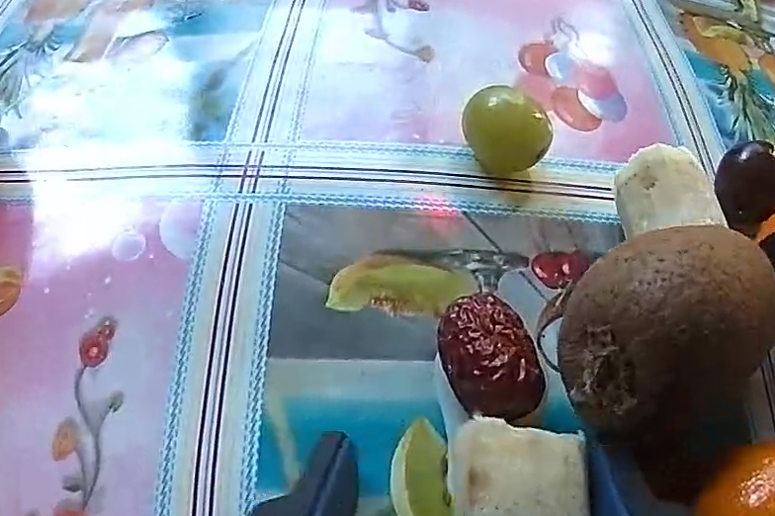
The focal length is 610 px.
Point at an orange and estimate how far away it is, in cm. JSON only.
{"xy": [773, 509], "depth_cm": 10.5}
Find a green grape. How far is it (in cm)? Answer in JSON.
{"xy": [504, 121], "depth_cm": 16.0}
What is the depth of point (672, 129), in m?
0.20
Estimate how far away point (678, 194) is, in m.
0.15
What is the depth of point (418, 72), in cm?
19.2
